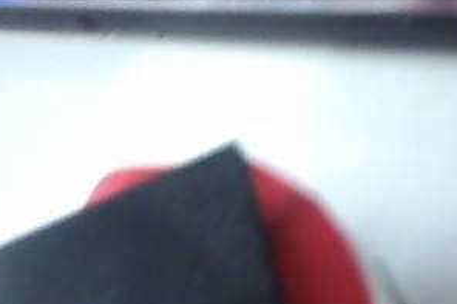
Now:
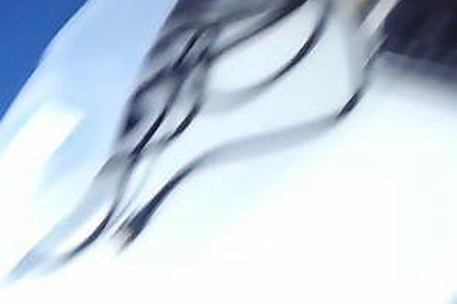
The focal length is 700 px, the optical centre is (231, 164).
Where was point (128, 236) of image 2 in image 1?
out of view
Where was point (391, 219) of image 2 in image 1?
out of view
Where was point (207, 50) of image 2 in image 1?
out of view
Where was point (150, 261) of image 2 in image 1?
out of view
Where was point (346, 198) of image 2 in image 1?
out of view
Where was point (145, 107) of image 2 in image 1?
out of view
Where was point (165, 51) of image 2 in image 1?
out of view
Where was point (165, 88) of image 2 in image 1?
out of view
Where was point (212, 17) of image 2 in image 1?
out of view
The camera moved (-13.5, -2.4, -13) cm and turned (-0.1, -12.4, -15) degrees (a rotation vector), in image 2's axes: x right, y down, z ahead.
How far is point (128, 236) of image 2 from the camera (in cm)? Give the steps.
Match in image 1: out of view, so can't triangulate
Depth by eye ≈ 41.5 cm
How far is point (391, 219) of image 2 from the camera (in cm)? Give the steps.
Match in image 1: out of view, so can't triangulate
Depth by eye ≈ 33.5 cm
